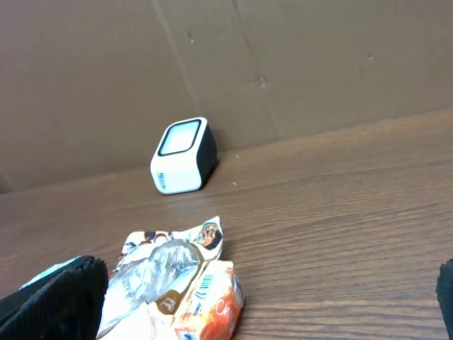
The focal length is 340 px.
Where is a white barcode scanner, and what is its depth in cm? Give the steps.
Location: (184, 159)
Edges: (151, 162), (215, 150)
Apparent size = √((215 − 151)² + (162 − 150)²) = 65 px
Actual size ≈ 11.5 cm
Distance = focal length × actual size ÷ apparent size = 340 × 11.5 ÷ 65 = 60.2 cm
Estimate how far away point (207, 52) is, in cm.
61.2
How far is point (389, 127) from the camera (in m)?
0.578
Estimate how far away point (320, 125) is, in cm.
63.9
